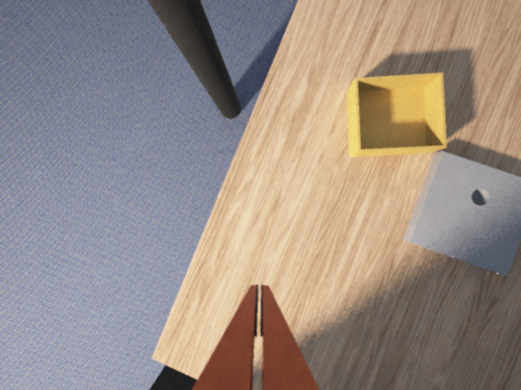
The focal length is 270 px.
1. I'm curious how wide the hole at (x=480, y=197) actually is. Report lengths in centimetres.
2.1
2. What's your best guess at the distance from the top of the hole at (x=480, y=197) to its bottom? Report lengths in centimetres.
1.6
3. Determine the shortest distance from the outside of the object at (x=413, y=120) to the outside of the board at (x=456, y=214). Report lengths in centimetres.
0.7
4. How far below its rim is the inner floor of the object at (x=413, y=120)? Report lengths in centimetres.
3.7
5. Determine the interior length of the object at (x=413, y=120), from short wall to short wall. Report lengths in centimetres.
9.6
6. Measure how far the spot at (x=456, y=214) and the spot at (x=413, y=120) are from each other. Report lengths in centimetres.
13.0
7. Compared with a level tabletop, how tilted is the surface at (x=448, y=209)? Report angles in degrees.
0
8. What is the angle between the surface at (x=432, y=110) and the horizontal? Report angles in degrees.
90
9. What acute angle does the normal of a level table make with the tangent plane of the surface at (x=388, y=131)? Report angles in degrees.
90
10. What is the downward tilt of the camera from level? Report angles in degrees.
87
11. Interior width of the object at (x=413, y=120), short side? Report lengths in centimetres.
8.3
